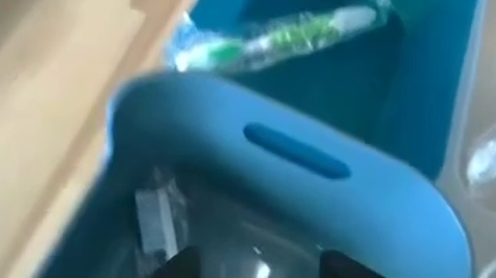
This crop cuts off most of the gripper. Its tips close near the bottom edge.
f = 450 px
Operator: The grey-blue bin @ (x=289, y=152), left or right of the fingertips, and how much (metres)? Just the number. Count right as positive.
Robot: 0.017
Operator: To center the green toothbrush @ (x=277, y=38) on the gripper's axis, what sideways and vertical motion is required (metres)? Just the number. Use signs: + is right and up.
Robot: 0.017, 0.053
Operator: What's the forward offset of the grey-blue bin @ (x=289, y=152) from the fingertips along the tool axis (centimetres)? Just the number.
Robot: 8.5
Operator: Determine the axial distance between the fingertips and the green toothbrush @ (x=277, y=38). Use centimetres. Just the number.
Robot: 14.2
